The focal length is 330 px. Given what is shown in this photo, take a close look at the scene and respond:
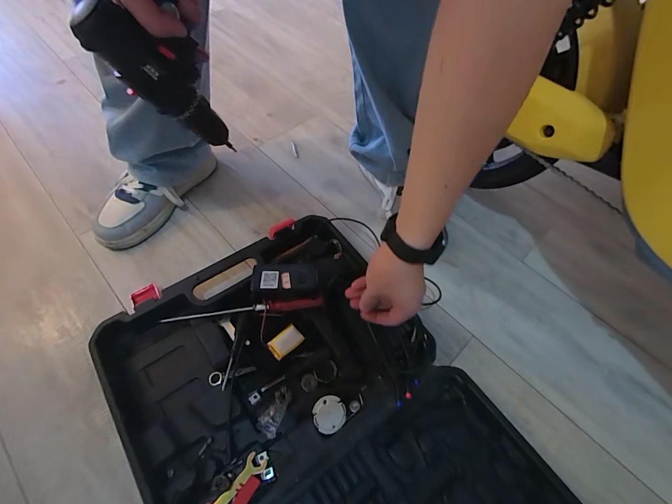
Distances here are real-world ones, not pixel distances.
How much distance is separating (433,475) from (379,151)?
52.6 centimetres

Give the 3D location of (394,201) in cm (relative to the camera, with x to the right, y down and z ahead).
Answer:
(11.3, -9.7, 64.6)

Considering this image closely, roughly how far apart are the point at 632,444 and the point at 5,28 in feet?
5.876

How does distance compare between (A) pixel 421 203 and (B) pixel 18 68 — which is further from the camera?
(B) pixel 18 68

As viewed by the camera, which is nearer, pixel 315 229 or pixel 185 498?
pixel 185 498

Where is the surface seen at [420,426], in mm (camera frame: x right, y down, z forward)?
(119, 245, 470)

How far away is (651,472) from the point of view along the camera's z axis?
470mm

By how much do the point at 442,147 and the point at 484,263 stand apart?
17.34 inches

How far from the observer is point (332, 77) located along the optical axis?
37.17 inches

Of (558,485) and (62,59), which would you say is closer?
(558,485)

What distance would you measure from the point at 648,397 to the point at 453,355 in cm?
30.9

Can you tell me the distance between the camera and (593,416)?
507 mm

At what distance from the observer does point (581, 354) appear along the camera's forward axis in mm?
555

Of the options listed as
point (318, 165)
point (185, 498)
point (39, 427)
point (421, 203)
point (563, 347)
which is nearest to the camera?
point (421, 203)

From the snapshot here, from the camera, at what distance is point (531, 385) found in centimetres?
52.5

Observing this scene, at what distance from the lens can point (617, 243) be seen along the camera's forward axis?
68.3 cm

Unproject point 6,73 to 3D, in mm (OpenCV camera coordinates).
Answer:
(-878, -477, 888)

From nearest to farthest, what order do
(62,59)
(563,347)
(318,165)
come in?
1. (563,347)
2. (318,165)
3. (62,59)

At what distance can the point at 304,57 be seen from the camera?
104.3cm

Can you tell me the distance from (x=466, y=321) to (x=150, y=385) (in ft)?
1.669

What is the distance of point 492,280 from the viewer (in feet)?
2.069

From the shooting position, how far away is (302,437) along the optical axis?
1.445 feet

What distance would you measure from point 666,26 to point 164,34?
20.86 inches
